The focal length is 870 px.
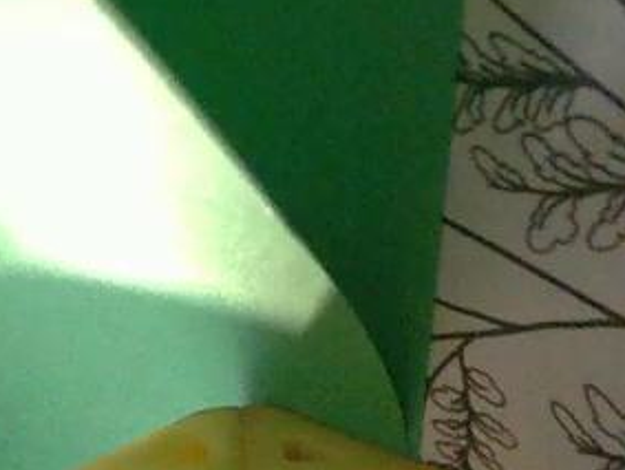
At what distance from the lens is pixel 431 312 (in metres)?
0.07

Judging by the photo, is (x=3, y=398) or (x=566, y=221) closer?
(x=566, y=221)

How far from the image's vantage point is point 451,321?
0.227 feet

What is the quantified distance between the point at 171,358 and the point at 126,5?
0.142 ft

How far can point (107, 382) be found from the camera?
0.12m

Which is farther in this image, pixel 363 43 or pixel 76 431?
pixel 76 431

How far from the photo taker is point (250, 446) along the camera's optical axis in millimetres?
82

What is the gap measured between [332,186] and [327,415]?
2.5cm

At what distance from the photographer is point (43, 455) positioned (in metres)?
0.14

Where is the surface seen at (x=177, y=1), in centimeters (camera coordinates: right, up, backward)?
(-1.1, 2.0, -7.1)

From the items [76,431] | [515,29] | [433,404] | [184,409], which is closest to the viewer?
[515,29]

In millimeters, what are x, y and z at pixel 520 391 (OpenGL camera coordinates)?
(15, -11, -68)

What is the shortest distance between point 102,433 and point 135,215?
44 mm

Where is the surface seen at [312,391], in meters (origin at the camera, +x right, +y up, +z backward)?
(0.000, -0.015, -0.084)

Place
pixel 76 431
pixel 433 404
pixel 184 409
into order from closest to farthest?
pixel 433 404
pixel 184 409
pixel 76 431

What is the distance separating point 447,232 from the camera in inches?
2.57

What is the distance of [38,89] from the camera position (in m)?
0.09

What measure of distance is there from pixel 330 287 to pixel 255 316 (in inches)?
0.48

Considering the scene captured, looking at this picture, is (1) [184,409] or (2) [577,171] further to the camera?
(1) [184,409]

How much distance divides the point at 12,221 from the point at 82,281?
16 mm

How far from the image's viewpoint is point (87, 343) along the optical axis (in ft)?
0.38

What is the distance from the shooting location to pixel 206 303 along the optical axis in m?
0.09
